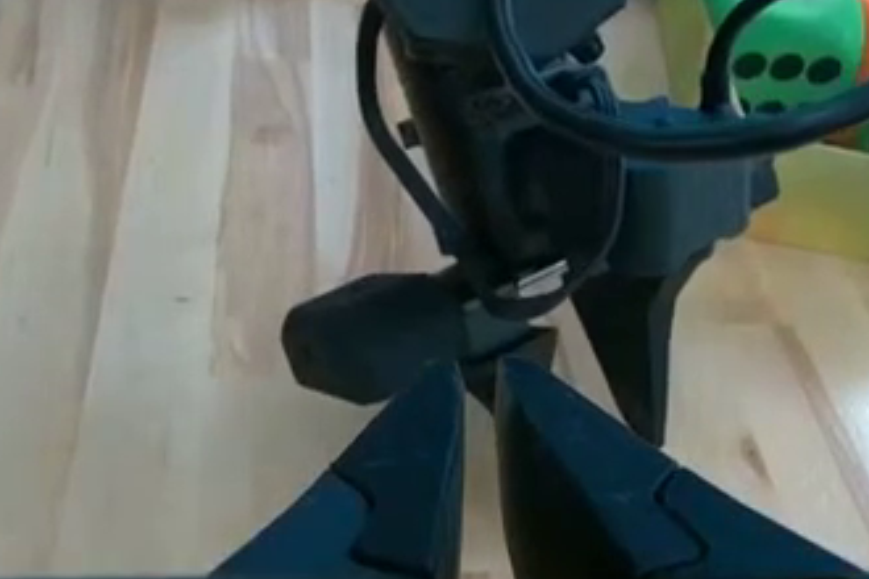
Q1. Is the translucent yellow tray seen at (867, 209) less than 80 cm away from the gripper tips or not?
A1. yes

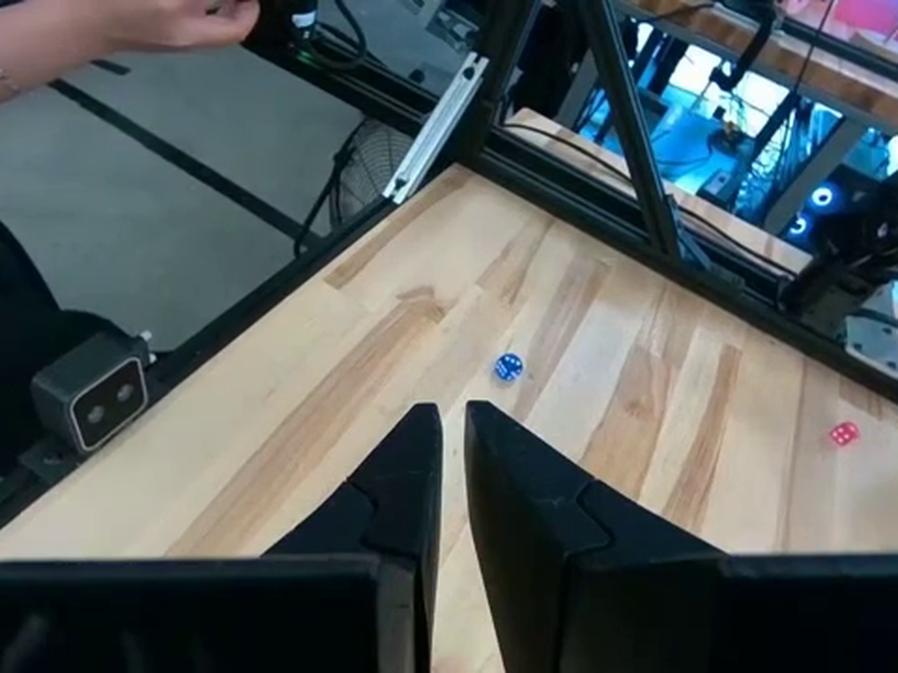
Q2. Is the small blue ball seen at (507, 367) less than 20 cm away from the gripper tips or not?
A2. no

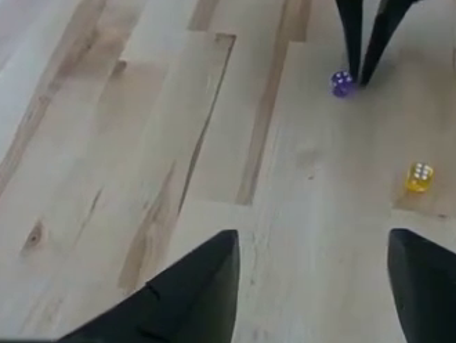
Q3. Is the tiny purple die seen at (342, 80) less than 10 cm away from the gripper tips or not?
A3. no

